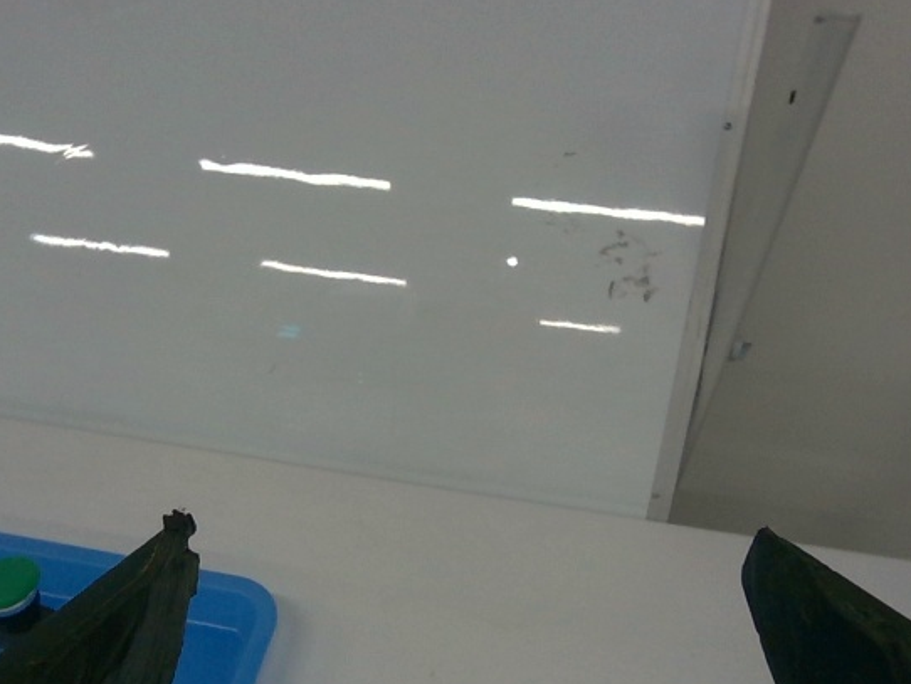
Horizontal alignment with the green button at x=4, y=587 requires moving which way, left or right?
=> left
Along the gripper's pointing direction, how far is the fingertip plane from the green button at x=4, y=587 (cm)? Just the number.
=> 19.9
Checking: how far is the tray at x=242, y=615 from my camera right now (cm)? Just the number.
=> 45.5
Identify whether the end effector should move up or down in the wrist image to point at the tray at x=242, y=615.
=> down
